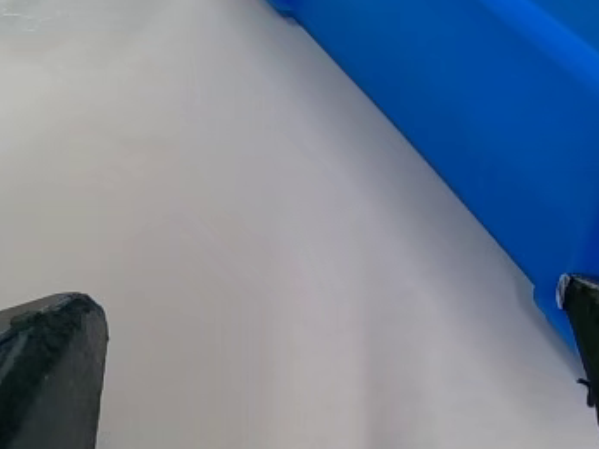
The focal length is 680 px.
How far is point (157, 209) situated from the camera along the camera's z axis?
0.817 ft

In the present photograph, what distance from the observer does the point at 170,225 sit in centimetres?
24.4

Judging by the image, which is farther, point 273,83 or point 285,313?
point 273,83

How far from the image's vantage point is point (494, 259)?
9.16 inches

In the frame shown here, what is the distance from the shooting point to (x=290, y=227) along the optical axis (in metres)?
0.243

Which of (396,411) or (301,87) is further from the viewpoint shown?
(301,87)

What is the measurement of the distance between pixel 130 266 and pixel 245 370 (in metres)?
0.058

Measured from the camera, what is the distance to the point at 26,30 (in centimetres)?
33.8

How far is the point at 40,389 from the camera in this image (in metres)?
0.066

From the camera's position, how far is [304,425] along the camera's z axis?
0.624 ft

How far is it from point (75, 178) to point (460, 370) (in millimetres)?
160

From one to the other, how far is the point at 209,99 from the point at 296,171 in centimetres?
5.9

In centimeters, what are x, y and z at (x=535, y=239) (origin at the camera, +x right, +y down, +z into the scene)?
(7.6, 0.5, 21.7)

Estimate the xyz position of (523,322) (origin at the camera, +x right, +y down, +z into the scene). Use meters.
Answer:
(0.072, 0.031, 0.214)

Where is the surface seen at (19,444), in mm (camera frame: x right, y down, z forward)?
(-25, 20, 59)

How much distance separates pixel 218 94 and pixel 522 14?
0.482ft

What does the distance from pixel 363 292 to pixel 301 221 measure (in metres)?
0.038

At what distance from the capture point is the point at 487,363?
8.00 inches

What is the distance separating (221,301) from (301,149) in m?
0.079

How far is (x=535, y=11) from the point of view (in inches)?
7.32

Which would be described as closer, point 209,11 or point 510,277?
point 510,277
